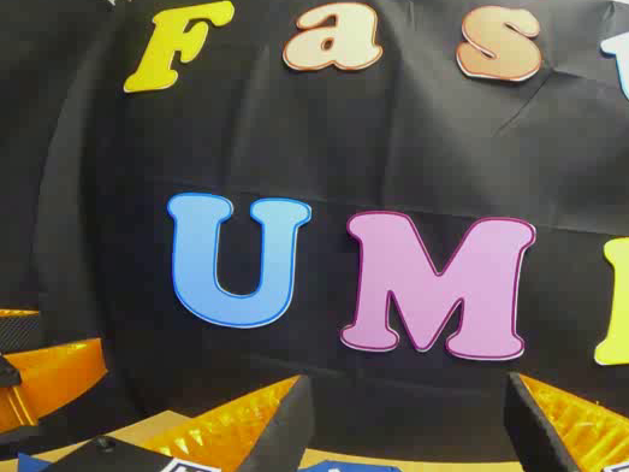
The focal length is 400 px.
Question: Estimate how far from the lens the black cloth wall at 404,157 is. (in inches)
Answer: The depth is 29.0 in.

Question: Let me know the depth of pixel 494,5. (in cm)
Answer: Maybe 74.6 cm.

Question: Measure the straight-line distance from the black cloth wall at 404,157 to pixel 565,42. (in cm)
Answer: They're about 55.9 cm apart.

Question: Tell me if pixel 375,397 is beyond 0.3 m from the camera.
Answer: yep

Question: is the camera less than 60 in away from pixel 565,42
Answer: yep

